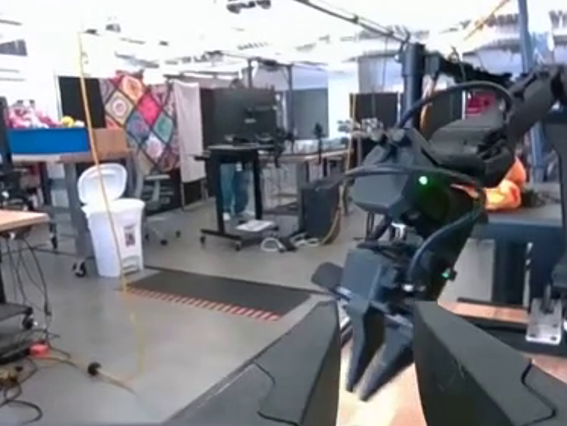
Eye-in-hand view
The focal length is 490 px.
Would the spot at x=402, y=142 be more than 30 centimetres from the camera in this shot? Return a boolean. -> true
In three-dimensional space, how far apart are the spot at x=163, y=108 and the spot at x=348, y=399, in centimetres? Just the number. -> 542.0
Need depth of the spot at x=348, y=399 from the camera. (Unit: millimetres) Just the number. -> 651
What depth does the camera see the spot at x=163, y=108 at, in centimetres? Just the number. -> 569.4
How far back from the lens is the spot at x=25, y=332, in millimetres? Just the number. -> 3160
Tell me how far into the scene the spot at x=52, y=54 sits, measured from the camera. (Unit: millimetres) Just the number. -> 5529
